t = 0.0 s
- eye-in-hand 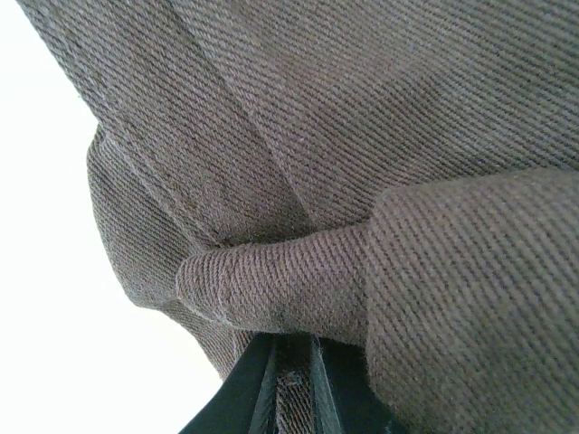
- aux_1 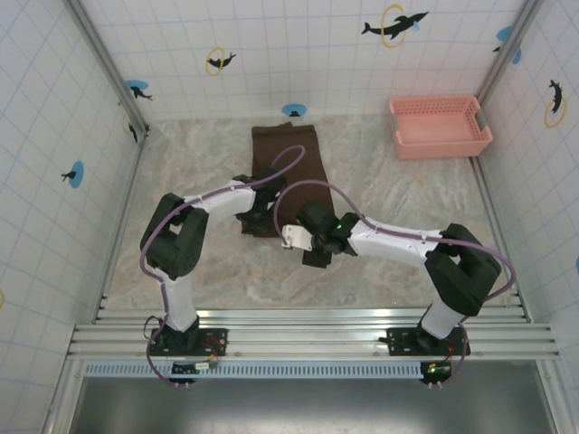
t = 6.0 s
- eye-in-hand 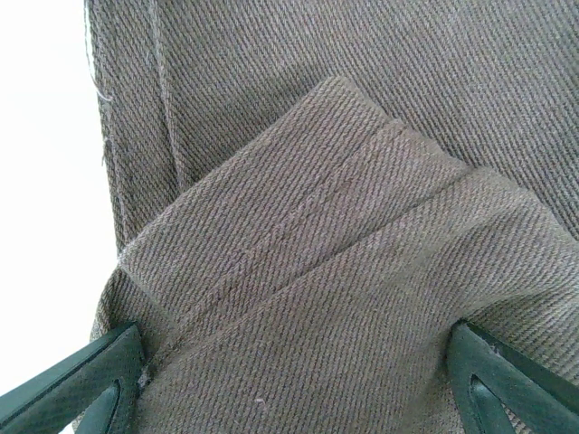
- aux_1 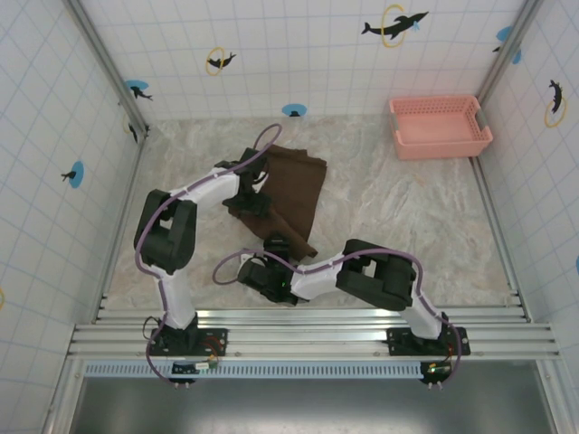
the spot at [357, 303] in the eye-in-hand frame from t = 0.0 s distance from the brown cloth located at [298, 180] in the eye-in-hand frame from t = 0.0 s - 1.2 inches
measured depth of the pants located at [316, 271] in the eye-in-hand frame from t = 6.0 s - 3.5 inches
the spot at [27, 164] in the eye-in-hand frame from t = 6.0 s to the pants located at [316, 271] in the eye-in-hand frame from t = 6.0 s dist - 4.3 inches
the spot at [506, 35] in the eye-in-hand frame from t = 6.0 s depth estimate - 3.9 inches
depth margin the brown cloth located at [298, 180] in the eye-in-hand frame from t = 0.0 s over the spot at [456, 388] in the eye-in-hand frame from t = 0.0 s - 0.9 inches
